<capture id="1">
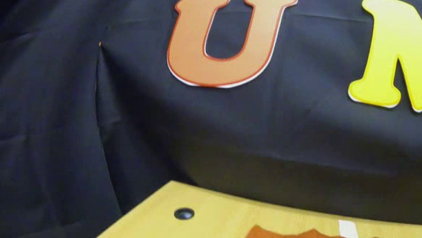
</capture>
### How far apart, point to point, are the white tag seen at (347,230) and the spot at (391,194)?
14.5 cm.

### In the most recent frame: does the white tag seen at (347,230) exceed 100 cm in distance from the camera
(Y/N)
N.

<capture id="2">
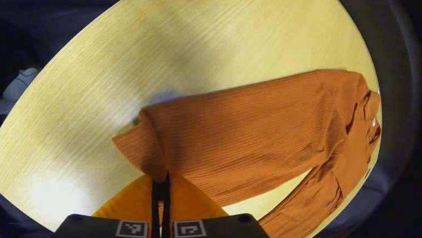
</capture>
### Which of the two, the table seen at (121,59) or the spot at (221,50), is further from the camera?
The spot at (221,50).

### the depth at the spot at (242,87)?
16.8 cm.

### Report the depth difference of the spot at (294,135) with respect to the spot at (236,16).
4.5 cm.

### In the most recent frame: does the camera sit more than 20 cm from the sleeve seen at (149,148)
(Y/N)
N.

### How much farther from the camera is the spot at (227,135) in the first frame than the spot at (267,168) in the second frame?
33.4 cm.

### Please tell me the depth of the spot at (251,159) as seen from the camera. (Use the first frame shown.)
51.6 cm.

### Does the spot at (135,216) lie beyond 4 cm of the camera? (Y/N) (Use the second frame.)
Y.

